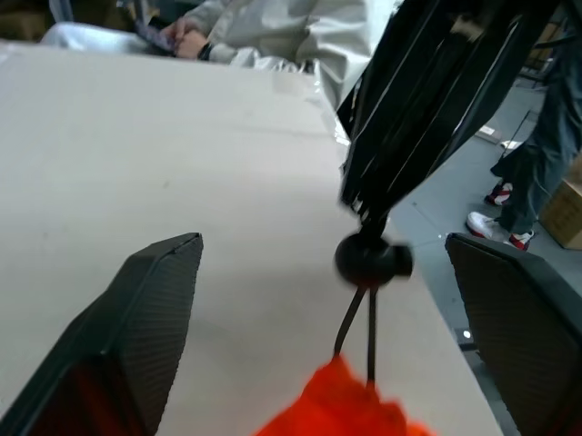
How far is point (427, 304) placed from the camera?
21.2 centimetres

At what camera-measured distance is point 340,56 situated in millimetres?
696

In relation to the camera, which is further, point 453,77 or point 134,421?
point 453,77

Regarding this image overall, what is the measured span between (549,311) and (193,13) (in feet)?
3.58

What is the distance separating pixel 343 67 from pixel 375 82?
26.65 inches

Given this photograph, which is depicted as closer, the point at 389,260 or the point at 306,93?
the point at 389,260

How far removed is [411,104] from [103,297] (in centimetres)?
8.1

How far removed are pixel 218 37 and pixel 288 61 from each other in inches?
7.79

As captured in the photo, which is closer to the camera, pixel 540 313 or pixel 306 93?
pixel 540 313

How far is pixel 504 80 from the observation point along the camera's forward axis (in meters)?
0.09

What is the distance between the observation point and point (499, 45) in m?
0.09

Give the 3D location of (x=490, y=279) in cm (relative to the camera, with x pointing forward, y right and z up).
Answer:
(8.0, 4.5, -1.3)

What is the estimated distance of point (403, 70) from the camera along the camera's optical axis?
8.9 centimetres

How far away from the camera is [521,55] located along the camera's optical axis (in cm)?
9.0

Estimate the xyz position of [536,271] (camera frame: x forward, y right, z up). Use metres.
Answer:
(0.070, 0.049, -0.010)

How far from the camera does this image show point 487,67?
8.7cm

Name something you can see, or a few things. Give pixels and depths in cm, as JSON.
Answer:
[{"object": "round black toggle", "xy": [372, 258], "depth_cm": 8.5}]

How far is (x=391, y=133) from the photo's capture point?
0.292ft
